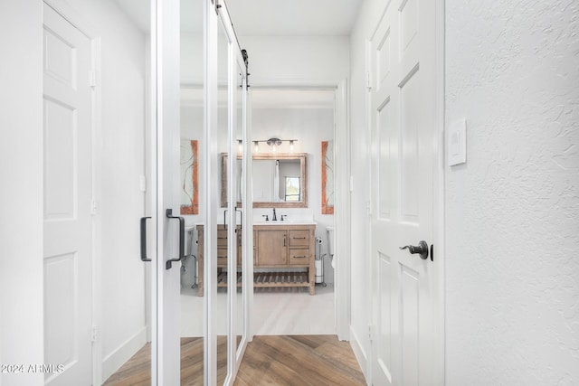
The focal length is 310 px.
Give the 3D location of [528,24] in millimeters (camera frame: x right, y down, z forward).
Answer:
(448, -315, 582)

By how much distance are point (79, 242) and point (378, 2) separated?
1803 mm

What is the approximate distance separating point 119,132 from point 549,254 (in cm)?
87

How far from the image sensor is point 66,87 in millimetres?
507

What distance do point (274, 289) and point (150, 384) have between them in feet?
10.2

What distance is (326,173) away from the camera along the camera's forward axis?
422 centimetres

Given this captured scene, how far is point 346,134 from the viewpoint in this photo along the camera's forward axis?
249cm

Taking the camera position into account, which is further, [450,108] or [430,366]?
[430,366]

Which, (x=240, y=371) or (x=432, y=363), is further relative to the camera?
(x=240, y=371)

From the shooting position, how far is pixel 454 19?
2.86ft

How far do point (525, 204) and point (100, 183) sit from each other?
81 centimetres

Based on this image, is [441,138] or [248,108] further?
[248,108]

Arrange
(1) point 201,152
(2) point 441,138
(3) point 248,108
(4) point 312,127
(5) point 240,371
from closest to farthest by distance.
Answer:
(2) point 441,138, (1) point 201,152, (5) point 240,371, (3) point 248,108, (4) point 312,127

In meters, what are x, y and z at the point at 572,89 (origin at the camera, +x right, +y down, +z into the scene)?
(0.45, -0.16, 0.49)

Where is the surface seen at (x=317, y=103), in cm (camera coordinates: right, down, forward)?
(37, -122, 421)

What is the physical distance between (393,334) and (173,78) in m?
1.42

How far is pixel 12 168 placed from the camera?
410 millimetres

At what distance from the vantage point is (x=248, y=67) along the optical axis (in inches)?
99.7

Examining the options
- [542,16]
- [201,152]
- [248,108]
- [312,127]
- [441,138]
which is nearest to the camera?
[542,16]

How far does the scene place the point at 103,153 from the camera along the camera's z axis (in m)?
0.60

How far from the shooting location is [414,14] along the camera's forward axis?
46.5 inches

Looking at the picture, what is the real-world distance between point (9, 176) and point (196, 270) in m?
0.84

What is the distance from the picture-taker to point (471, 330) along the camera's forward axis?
79 centimetres
